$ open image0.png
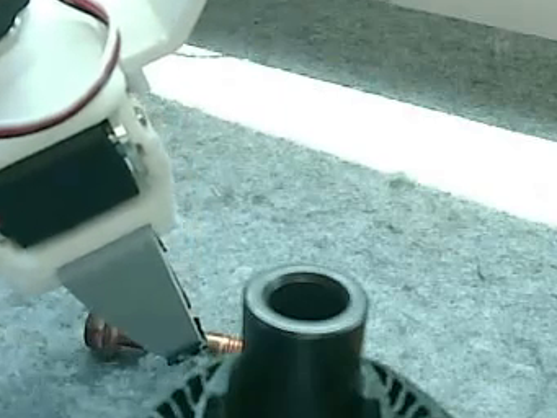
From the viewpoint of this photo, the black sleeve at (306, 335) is 4.2 inches away.
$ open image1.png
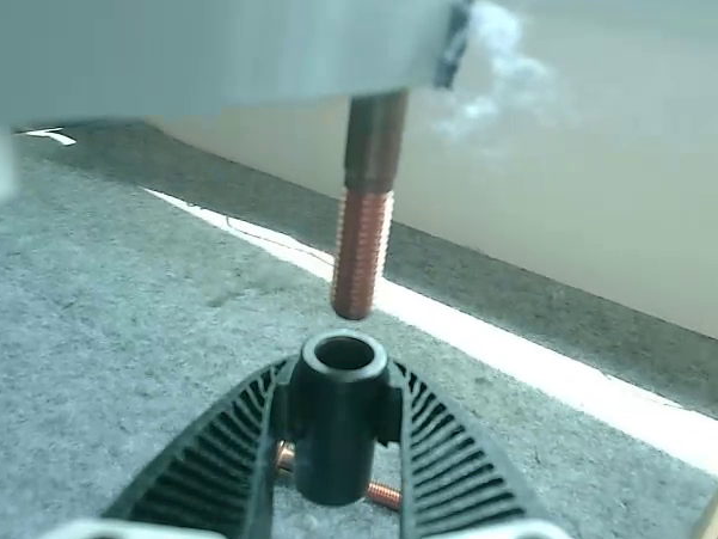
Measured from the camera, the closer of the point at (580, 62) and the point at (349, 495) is the point at (349, 495).
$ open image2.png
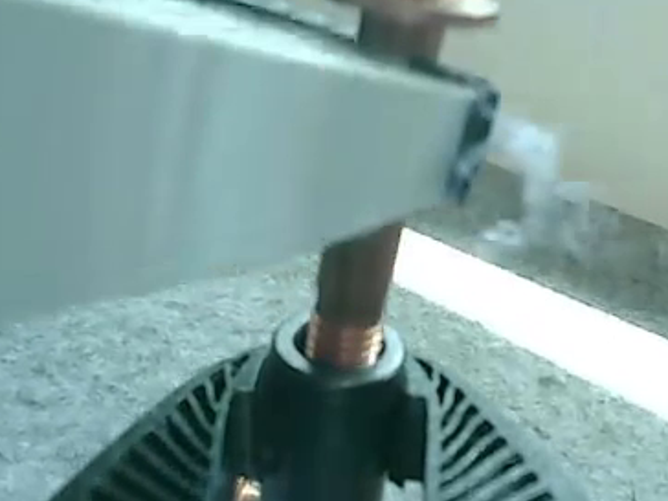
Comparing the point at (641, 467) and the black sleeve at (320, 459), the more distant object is the point at (641, 467).
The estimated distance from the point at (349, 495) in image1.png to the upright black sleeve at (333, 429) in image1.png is 0.8 inches.
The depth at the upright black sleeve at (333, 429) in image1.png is 4.6 inches.
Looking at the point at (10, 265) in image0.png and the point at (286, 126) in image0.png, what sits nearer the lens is the point at (10, 265) in image0.png.
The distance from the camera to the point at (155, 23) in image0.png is 6.9 inches.
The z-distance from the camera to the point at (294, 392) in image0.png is 4.4 inches.
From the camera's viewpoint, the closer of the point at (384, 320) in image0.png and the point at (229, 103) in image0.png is the point at (384, 320) in image0.png.
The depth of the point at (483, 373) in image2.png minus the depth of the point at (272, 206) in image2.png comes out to 11.0 inches.
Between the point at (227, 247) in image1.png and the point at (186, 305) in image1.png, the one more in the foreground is the point at (186, 305) in image1.png.
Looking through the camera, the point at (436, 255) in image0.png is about 11.7 inches away.
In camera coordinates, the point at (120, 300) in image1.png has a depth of 15.0 inches.
